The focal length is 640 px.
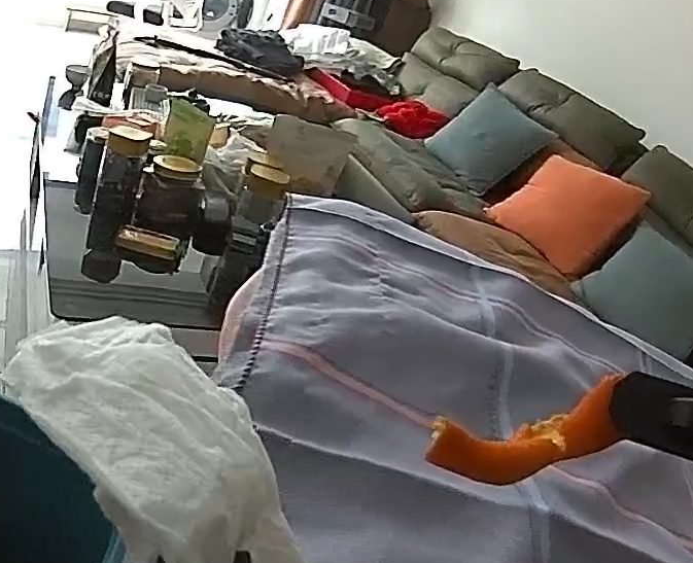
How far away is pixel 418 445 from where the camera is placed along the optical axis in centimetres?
24.9

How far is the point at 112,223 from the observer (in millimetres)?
1019

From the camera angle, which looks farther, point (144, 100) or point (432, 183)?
point (432, 183)

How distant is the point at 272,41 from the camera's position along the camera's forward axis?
2816 millimetres

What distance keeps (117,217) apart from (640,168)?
5.589 feet

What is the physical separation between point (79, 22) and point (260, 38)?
70.11 inches

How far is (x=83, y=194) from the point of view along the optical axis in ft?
3.558

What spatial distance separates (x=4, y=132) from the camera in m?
2.196

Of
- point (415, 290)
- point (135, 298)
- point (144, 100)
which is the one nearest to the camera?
point (415, 290)

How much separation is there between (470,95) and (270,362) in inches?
100.48

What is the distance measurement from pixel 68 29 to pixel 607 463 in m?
4.459

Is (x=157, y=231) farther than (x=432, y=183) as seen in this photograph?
No

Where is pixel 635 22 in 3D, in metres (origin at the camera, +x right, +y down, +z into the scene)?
(1.220, -1.100, 2.263)

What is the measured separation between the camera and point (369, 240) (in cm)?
42.0

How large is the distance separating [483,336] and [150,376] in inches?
9.53

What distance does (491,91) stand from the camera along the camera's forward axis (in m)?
2.402

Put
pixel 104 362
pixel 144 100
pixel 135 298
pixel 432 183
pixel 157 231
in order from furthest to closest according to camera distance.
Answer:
pixel 432 183 → pixel 144 100 → pixel 157 231 → pixel 135 298 → pixel 104 362

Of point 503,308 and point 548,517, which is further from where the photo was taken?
point 503,308

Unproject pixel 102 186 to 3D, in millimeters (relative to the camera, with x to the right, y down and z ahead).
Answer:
(-399, -171, 1008)

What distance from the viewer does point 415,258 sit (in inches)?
16.70

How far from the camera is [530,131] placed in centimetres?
220.2

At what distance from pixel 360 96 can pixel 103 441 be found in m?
2.602

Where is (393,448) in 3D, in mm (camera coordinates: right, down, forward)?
(19, 63, 240)
